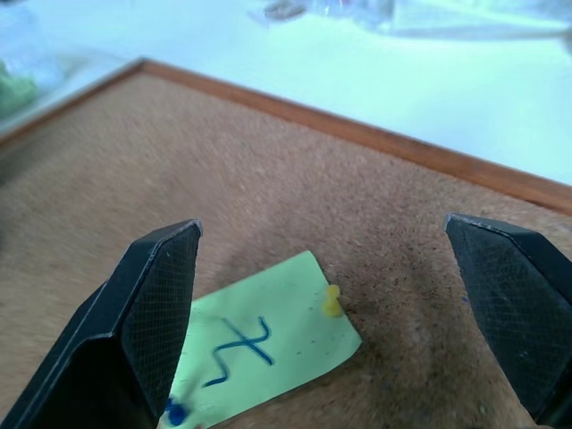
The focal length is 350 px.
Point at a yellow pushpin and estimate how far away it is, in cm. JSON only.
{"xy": [332, 300], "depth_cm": 14.4}
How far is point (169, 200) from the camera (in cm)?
19.8
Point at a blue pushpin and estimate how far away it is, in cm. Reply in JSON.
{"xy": [176, 412], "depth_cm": 12.1}
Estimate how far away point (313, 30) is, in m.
0.362
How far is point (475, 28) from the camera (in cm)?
30.3
